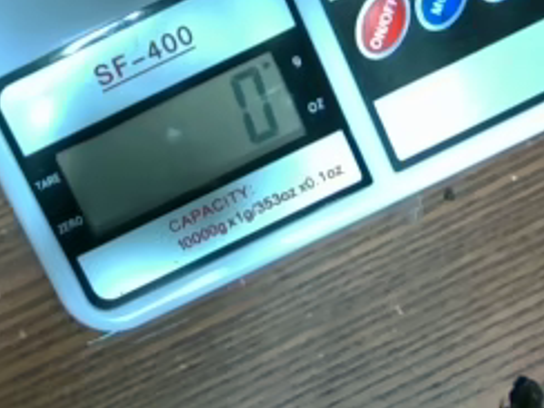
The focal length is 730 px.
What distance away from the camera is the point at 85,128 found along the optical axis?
0.152 meters

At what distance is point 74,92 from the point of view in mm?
150

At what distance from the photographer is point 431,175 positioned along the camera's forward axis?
0.556 ft

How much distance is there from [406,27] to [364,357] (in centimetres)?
7.9

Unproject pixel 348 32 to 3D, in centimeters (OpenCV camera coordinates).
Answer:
(1.6, -3.7, 16.0)

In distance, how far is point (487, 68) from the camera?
16.8cm

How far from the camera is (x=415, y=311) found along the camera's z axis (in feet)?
0.608

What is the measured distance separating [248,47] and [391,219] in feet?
0.187

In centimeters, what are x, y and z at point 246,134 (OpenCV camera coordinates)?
(-0.6, -1.5, 15.9)

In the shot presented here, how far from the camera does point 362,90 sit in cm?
16.3

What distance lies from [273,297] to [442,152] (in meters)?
0.052

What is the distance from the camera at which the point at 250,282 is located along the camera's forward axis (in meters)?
0.178

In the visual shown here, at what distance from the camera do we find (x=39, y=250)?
15.4 cm

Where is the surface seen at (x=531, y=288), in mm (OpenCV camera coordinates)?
(63, 21, 190)

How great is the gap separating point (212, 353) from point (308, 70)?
7.1 cm

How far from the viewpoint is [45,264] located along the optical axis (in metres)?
0.155

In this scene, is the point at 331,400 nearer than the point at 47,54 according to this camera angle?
No

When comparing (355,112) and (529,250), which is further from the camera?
(529,250)

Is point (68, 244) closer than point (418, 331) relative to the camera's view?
Yes

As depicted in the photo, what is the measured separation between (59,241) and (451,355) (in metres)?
0.100

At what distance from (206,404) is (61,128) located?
0.250 feet
